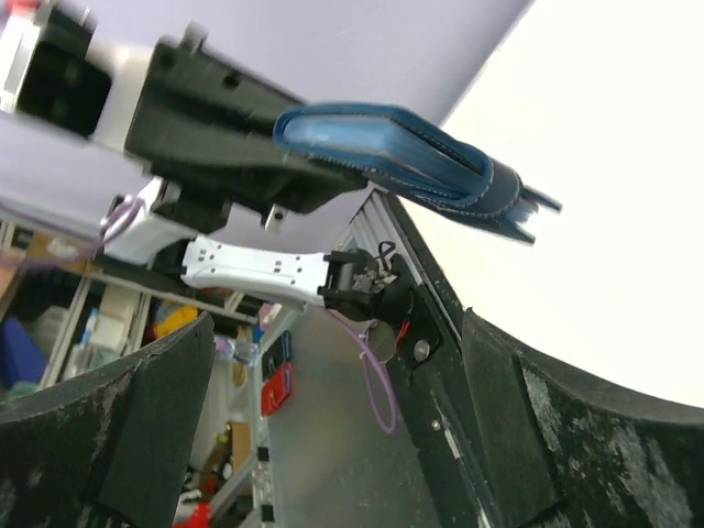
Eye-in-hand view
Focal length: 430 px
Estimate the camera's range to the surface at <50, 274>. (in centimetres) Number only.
238.2
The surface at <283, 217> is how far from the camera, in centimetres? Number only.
26.0
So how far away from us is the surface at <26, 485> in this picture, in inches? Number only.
2.5
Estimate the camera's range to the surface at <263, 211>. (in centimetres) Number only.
26.0
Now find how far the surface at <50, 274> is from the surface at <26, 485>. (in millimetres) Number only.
2848
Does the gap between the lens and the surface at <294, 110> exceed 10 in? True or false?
False.
